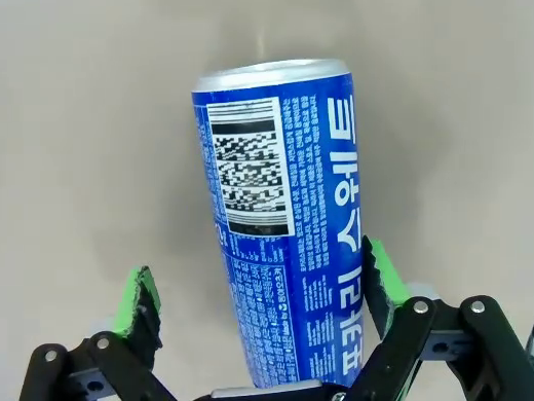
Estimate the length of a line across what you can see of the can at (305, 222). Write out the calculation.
Actual size ≈ 4.6 cm
Endpoints: (216, 229), (360, 219)
Size in pixels = √((360 − 216)² + (229 − 219)²) = 144 px
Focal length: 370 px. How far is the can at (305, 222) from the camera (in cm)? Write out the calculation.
Distance from the camera = focal length × actual size / size in pixels = 370 × 4.6 / 144 = 11.8 cm
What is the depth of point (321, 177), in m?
0.106
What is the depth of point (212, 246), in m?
0.168
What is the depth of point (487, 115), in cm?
15.6
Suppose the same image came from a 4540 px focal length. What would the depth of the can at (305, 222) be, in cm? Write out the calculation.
Distance from the camera = focal length × actual size / size in pixels = 4540 × 4.6 / 144 = 145.0 cm
